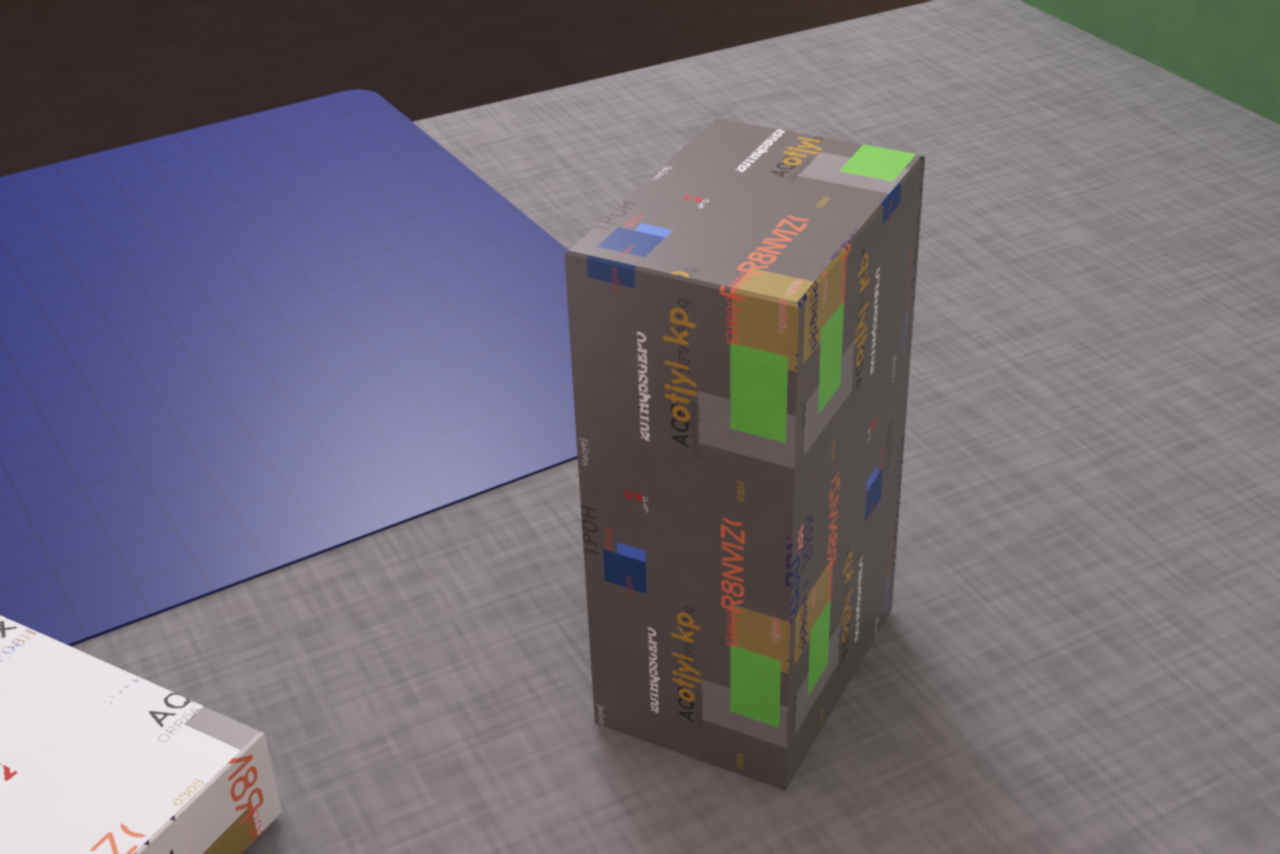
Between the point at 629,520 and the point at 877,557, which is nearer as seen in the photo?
the point at 629,520

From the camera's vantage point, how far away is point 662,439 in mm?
423

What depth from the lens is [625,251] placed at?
404mm

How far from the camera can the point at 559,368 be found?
660mm

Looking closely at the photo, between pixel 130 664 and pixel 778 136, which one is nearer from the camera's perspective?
pixel 778 136

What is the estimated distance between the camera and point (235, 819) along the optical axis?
45.1 centimetres

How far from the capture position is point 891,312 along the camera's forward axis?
1.479 feet

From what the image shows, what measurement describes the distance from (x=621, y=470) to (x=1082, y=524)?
8.19 inches

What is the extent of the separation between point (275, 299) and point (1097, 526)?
358 millimetres

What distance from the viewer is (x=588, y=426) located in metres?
0.433

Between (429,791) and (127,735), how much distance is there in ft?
0.282

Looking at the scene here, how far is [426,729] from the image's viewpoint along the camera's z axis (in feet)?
1.634

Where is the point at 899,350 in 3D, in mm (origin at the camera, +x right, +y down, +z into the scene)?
(74, -22, 468)

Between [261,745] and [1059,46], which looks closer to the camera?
[261,745]

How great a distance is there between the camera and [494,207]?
2.550ft

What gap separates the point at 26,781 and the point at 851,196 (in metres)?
0.267

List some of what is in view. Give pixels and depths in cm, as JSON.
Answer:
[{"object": "box", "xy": [743, 436], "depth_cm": 41.0}]

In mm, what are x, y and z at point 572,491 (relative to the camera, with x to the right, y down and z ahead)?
(-24, 23, 594)
